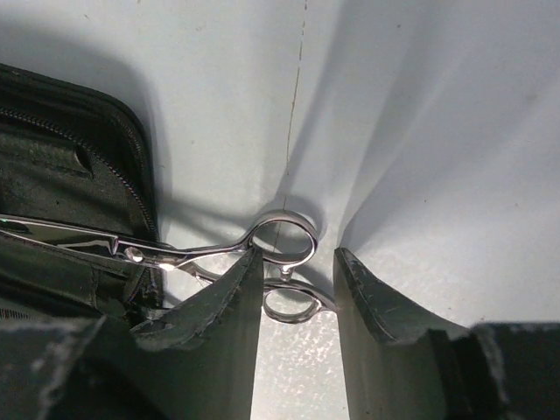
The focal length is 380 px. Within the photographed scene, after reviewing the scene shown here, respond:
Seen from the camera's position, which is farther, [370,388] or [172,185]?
[172,185]

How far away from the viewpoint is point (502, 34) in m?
0.096

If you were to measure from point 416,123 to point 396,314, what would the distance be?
0.206 feet

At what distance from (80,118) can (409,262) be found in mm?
131

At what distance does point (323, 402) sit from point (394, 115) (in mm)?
171

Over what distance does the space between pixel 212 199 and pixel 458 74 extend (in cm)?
9.9

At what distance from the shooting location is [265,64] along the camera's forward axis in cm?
11.8

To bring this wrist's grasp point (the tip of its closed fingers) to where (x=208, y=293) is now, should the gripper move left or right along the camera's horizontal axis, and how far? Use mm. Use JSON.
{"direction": "left", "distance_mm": 26}

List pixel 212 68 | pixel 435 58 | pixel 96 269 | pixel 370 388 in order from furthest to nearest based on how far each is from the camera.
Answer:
pixel 96 269, pixel 212 68, pixel 435 58, pixel 370 388

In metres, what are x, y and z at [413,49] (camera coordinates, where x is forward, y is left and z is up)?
(0.104, -0.038, 0.045)

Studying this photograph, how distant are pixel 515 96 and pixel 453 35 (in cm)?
2.5

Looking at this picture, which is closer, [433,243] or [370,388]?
[370,388]

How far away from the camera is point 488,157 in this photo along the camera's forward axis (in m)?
0.114

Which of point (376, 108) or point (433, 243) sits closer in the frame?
point (376, 108)

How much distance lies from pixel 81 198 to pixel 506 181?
0.536 feet

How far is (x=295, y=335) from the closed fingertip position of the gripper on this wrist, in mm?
59

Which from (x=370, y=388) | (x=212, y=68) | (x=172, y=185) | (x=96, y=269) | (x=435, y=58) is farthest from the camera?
(x=96, y=269)

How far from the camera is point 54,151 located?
0.476 feet

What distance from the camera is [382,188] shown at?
130mm

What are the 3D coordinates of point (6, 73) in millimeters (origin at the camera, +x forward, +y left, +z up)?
(139, 97, 49)

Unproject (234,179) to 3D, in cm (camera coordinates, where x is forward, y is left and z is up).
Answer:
(14.5, 1.7, 1.2)

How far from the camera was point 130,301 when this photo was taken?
18.9cm

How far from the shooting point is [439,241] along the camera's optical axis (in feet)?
0.443

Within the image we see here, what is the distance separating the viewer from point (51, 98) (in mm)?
136

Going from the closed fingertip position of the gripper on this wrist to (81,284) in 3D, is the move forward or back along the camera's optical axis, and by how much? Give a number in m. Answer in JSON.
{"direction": "forward", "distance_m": 0.047}

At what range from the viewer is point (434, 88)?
0.353 ft

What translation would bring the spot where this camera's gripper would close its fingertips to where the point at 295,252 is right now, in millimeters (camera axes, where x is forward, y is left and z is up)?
(8, 1, 0)
